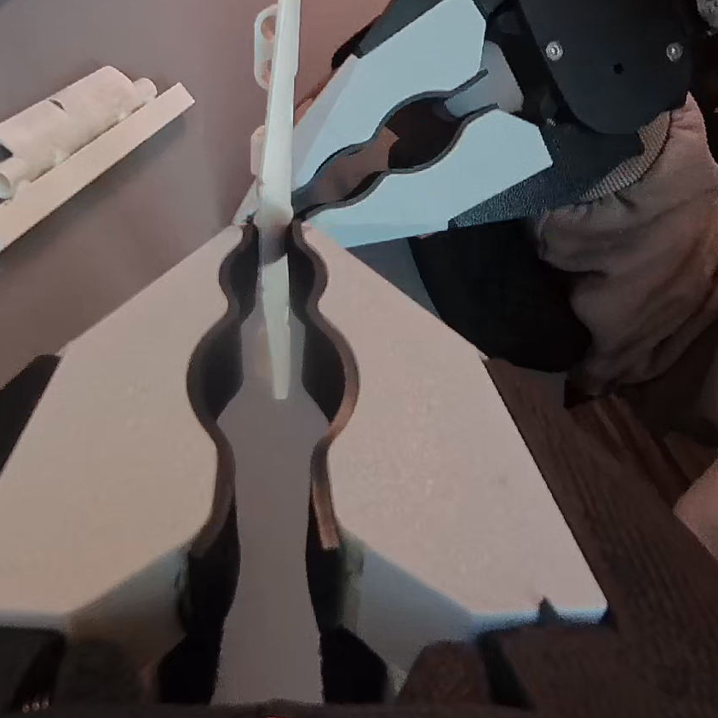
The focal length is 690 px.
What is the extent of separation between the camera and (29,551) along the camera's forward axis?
0.068m

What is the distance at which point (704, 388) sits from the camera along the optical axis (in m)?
0.426

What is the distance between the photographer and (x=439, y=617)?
0.227 feet

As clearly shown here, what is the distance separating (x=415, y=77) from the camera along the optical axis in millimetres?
209

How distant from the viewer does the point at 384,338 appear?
3.98 inches

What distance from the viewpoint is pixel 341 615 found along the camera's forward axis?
7.8 centimetres

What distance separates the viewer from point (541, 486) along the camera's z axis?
8.2 centimetres

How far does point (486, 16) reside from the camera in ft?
0.694

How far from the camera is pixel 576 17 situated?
0.216m
